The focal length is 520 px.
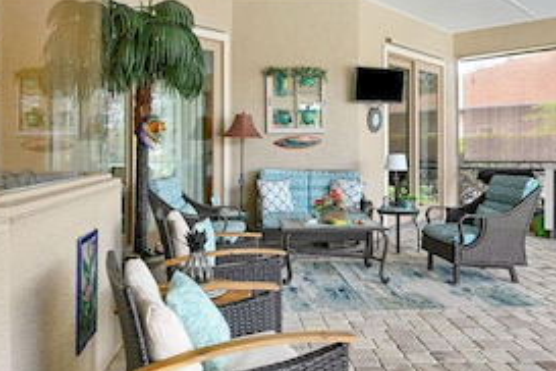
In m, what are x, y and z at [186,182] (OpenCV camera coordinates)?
(-1.13, -0.06, 6.24)

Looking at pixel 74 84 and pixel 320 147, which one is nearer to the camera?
pixel 74 84

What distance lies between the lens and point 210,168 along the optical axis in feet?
21.6

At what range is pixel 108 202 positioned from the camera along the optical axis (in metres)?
2.92

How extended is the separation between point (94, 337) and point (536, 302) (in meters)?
3.32

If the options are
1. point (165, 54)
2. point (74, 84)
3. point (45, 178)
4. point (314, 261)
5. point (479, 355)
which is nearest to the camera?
point (45, 178)

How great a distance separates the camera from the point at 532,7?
7.25m

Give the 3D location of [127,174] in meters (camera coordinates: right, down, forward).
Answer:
(-1.61, -0.14, 5.42)

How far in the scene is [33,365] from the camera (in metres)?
1.85

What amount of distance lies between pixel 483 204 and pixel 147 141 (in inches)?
136

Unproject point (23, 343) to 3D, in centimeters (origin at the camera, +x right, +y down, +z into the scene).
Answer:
(-87, 53, 177)

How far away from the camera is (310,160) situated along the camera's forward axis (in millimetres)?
6889

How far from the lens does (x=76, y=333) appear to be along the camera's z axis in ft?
7.61

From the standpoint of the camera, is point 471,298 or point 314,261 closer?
point 471,298

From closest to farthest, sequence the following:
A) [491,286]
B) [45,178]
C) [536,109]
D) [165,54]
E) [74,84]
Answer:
[45,178] → [74,84] → [165,54] → [491,286] → [536,109]

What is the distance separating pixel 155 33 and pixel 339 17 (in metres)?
3.63

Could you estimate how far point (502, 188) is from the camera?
5133mm

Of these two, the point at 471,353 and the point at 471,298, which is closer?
the point at 471,353

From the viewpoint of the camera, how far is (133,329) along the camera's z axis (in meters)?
1.56

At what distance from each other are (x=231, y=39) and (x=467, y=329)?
4648 millimetres

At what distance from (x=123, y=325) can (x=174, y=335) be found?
18cm

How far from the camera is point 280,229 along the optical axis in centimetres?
486

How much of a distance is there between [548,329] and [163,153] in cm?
408
